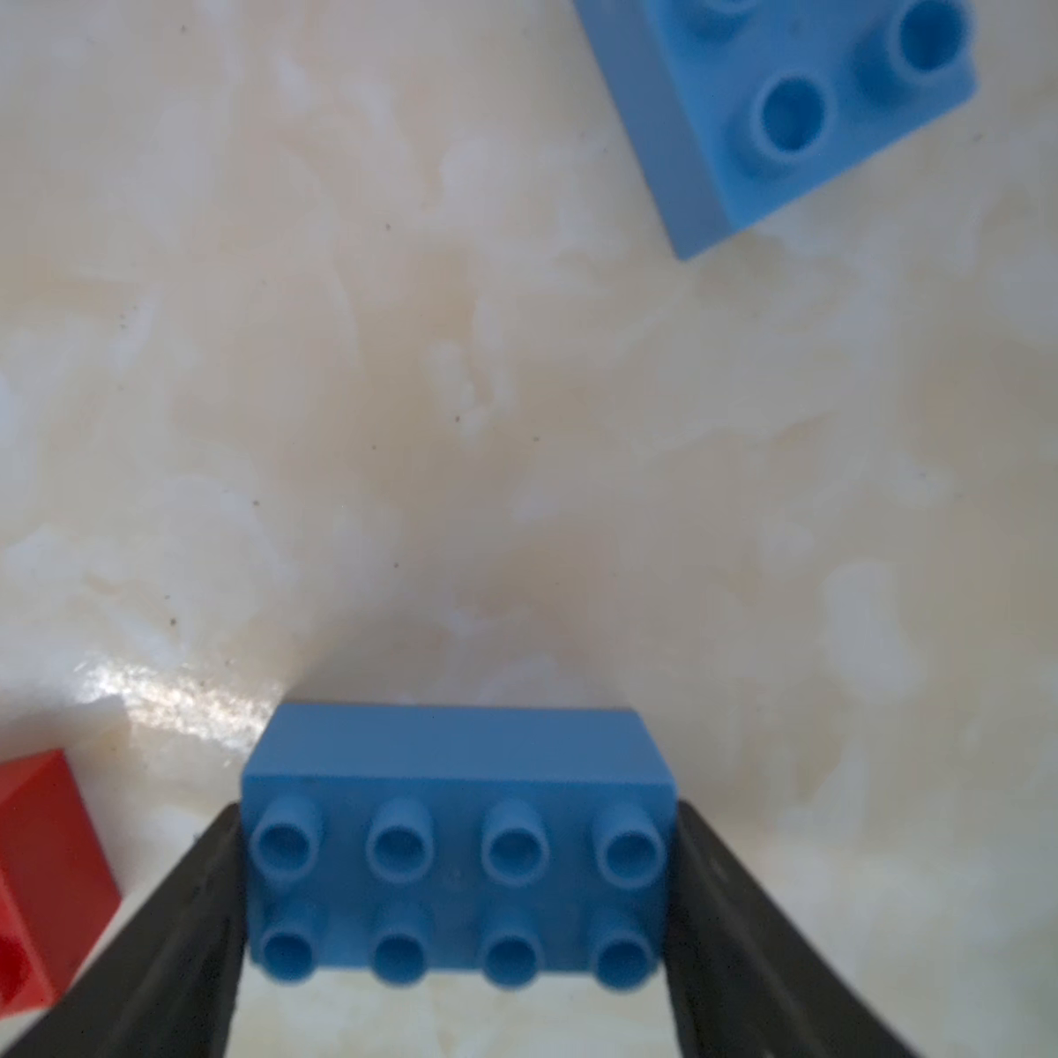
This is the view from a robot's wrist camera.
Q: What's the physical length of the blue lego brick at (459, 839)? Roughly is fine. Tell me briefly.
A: Best guess, 6 centimeters.
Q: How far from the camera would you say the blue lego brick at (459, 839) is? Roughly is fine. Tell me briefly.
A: Roughly 8 centimeters from the viewpoint.
